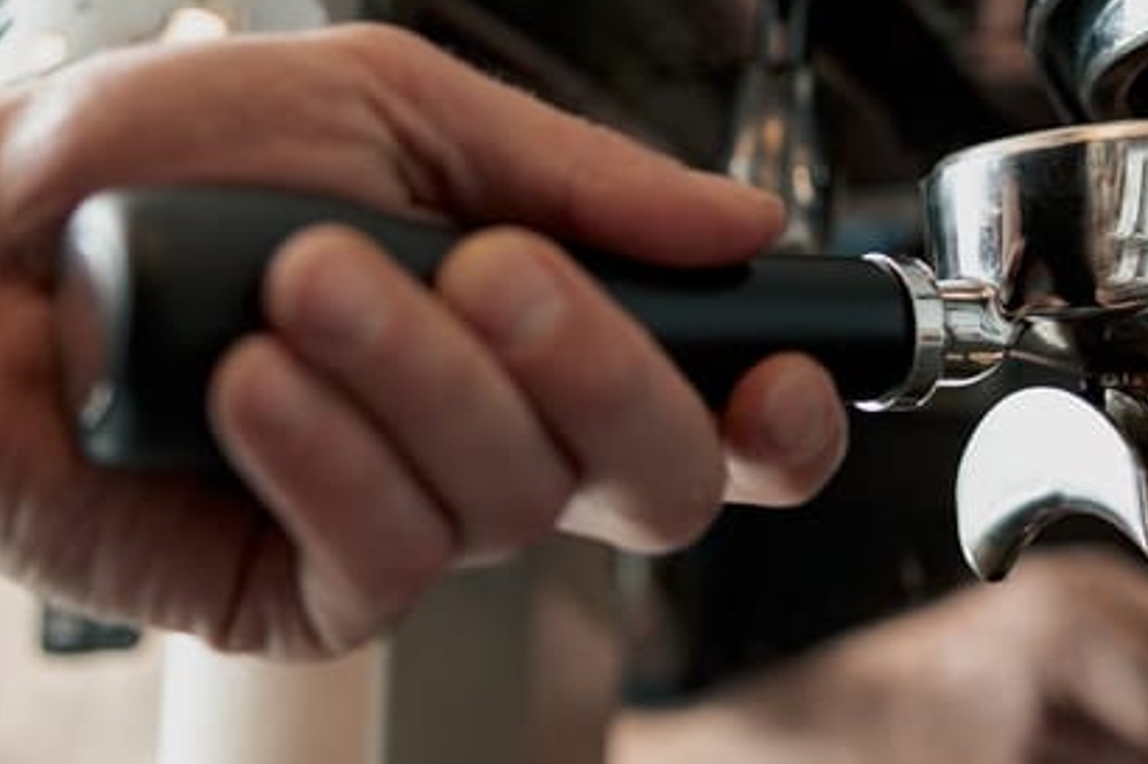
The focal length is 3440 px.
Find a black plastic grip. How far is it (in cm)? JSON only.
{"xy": [225, 244], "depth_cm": 45.3}
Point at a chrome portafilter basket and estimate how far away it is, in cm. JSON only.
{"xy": [1124, 309], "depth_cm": 53.2}
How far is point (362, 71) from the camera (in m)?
0.531
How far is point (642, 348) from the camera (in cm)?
49.3
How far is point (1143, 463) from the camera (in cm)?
53.2
